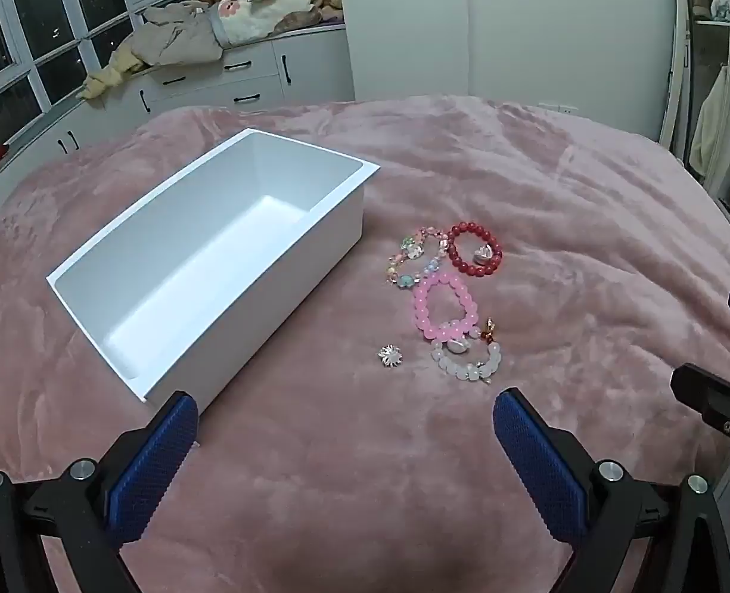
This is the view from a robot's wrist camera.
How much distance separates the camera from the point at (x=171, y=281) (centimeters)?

37.3

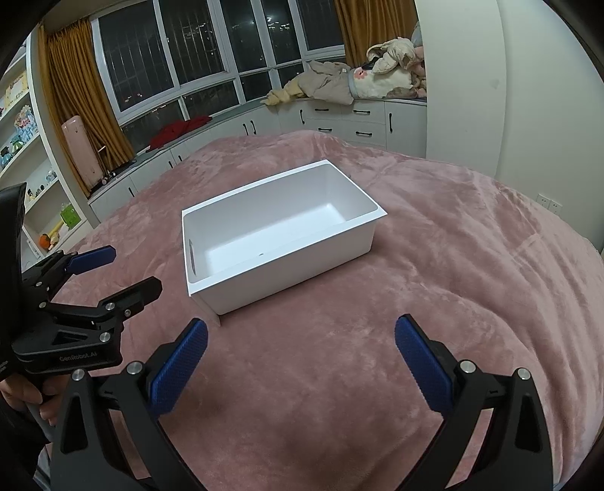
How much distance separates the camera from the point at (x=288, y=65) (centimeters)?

204.9

